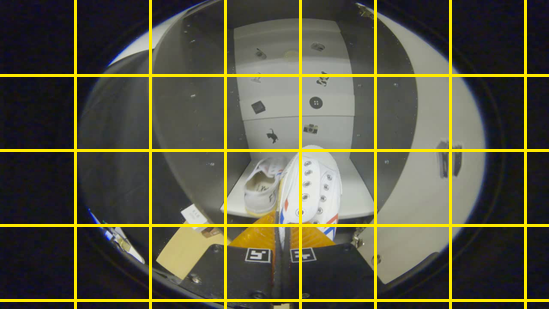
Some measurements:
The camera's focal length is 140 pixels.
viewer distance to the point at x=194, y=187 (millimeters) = 199
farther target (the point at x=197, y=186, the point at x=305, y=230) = point at x=197, y=186
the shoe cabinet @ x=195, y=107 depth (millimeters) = 198
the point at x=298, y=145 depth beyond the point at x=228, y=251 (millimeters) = 369
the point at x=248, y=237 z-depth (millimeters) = 89
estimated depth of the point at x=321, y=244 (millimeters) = 78
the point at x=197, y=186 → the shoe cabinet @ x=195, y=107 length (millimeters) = 161
